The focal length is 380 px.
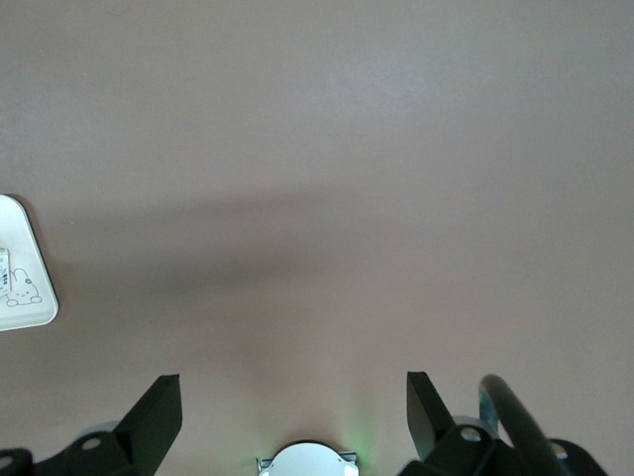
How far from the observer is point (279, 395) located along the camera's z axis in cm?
68.4

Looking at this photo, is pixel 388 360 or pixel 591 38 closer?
pixel 591 38

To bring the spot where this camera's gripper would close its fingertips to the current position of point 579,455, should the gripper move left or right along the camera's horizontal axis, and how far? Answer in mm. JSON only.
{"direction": "right", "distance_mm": 74}

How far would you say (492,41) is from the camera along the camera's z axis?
0.524 m

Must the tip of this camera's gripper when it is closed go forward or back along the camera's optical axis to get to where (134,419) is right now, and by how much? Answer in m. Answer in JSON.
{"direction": "back", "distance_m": 0.048}

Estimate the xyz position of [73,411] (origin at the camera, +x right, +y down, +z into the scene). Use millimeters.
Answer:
(-451, 315, 697)

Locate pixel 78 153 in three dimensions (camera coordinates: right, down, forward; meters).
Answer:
(-0.361, -0.129, 0.569)

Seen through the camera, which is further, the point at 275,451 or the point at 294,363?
the point at 275,451

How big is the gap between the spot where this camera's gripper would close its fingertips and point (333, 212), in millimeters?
441

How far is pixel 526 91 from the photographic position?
1.777ft

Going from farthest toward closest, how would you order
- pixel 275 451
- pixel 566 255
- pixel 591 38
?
1. pixel 275 451
2. pixel 566 255
3. pixel 591 38

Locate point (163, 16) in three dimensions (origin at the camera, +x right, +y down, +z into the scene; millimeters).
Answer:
(-213, -305, 520)

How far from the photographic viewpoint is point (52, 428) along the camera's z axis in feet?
2.324

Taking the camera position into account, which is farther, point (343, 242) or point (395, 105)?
point (343, 242)

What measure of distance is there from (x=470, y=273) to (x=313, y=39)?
42.5 cm

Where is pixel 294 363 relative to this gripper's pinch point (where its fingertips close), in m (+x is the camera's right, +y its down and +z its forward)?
(-0.032, 0.155, 0.502)

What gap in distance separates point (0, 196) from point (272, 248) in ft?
1.377

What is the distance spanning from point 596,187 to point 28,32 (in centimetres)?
85.2

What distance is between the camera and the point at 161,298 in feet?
2.079

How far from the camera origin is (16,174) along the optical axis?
578mm

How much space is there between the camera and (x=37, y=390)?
685 millimetres

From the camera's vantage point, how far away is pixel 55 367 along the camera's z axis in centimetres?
67.1

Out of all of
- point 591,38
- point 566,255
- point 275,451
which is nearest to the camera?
point 591,38

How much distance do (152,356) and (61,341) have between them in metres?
0.156

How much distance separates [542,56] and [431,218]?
0.270 meters

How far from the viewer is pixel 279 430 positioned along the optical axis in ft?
2.314

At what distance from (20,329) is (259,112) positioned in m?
0.552
